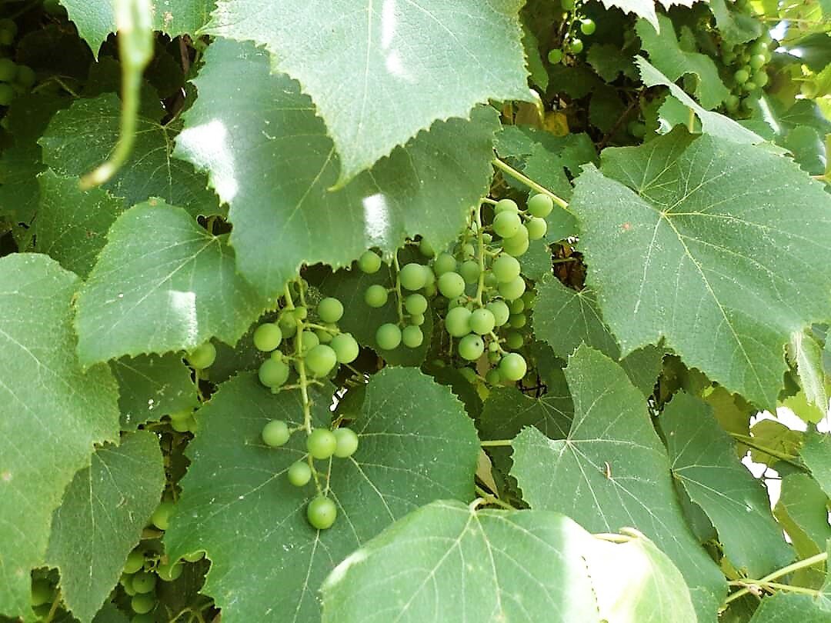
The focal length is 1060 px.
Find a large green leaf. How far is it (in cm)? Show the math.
Location: (305, 168)
Edge pixels: (181, 135), (468, 213)
Span in pixels = sqrt((468 - 181)^2 + (213 - 135)^2) = 297 px
Physical span: about 12.3 cm
Distance = focal length * physical span / span in pixels = 1060 * 12.3 / 297 = 43.9 cm
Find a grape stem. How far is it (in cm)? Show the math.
Location: (528, 182)
Edge pixels: (491, 160), (568, 206)
Span in pixels = sqrt((568 - 491)^2 + (206 - 160)^2) = 90 px
Physical span: about 4.4 cm
Distance = focal length * physical span / span in pixels = 1060 * 4.4 / 90 = 51.8 cm
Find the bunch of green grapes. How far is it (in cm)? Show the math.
Location: (308, 365)
Edge pixels: (302, 286), (318, 528)
Span in pixels = sqrt((318 - 302)^2 + (528 - 286)^2) = 243 px
Physical span: about 11.0 cm
Distance = focal length * physical span / span in pixels = 1060 * 11.0 / 243 = 48.0 cm
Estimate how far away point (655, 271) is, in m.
0.505
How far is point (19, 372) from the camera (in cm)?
40.8
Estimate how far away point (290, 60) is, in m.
0.398
